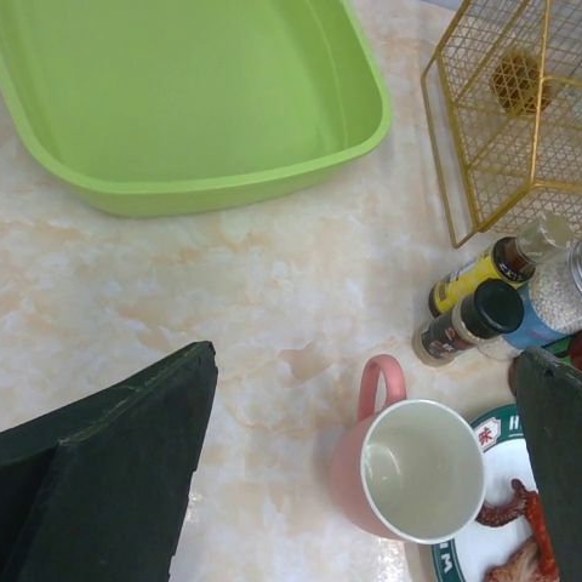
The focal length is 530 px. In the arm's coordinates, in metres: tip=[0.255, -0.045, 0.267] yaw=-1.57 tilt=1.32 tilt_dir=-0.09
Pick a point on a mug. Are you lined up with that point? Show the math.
Mug: at (406, 469)
Spot straight below the gripper: (239, 462)
Error right in the image ≈ 0.117 m
Error up in the image ≈ -0.003 m
Image right, in the arm's axes = (cos(yaw), sin(yaw)) = (cos(-1.57), sin(-1.57)) = (0.001, -1.000)
Image up, in the arm's axes = (-sin(yaw), cos(yaw)) = (1.000, 0.001)
Move = error right × image right + error up × image up = 0.117 × (0.001, -1.000) + (-0.003) × (1.000, 0.001) = (-0.003, -0.117) m
New position = tip + move = (0.255, -0.045) + (-0.003, -0.117) = (0.252, -0.162) m
Length of the move = √((-0.003)² + (-0.117)²) = 0.117 m
Lined up (within 0.02 m)? 0.117 ≥ 0.02, so no
